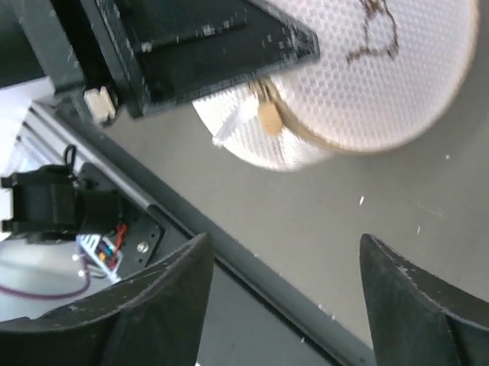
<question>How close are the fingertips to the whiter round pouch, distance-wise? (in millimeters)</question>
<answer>My estimate: 127mm.</answer>
